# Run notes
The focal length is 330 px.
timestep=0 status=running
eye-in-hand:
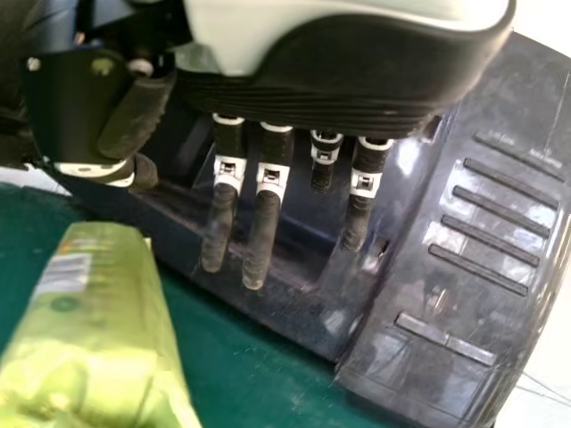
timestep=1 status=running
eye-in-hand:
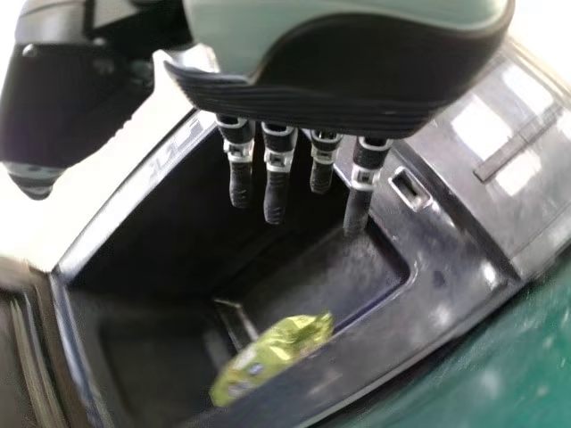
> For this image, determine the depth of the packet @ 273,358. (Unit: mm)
233
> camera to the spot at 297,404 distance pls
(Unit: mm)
171
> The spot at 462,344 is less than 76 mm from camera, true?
Nope.
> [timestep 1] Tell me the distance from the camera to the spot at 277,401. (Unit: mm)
176
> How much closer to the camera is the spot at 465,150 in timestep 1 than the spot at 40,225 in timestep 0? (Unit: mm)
60
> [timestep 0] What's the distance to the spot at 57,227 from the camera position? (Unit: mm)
220
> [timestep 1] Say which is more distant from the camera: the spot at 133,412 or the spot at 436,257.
spot at 133,412
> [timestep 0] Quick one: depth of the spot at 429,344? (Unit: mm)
156
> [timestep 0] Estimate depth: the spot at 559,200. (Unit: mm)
150
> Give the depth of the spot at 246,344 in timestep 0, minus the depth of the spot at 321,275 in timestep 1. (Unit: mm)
-284
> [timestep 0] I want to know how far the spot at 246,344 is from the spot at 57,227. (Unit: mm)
178
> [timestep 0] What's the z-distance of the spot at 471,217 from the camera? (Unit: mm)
163
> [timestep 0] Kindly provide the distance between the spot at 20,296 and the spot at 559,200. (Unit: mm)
287
